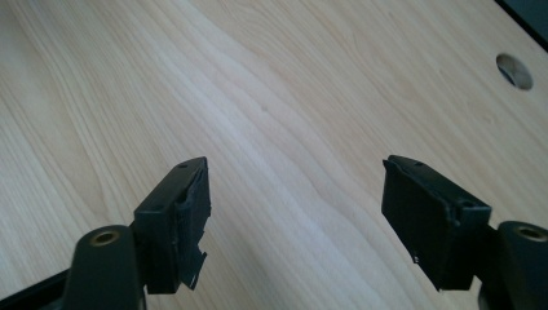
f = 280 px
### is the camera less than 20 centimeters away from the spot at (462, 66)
Nope

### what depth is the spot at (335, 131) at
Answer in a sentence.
It's about 20.3 centimeters away.

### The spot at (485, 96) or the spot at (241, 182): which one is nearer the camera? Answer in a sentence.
The spot at (241, 182) is the nearer one.

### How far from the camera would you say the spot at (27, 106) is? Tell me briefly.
Close to 15.0 centimeters.

